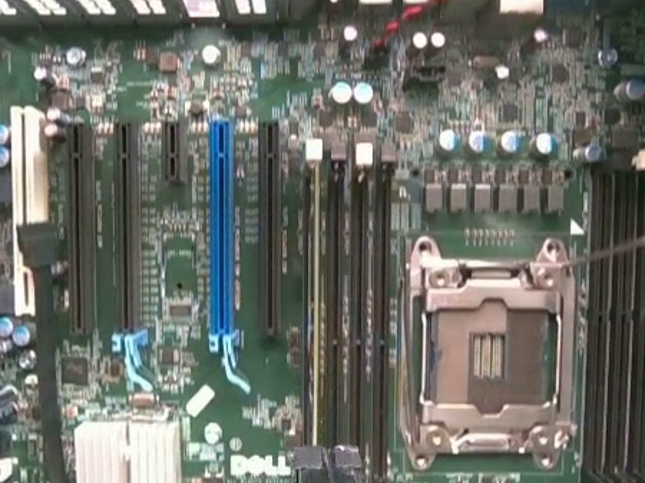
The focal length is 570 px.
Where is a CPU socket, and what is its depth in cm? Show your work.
Pixel: (486, 327)
Opposite edges: (485, 261), (485, 452)
Apparent size = 452 - 261 = 191 px
True size: about 8.3 cm
Distance = focal length * true size / apparent size = 570 * 8.3 / 191 = 24.8 cm
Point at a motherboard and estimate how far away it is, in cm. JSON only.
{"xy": [330, 224], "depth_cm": 24.3}
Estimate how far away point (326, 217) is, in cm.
24.3
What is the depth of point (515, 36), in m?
0.24
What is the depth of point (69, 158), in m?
0.24
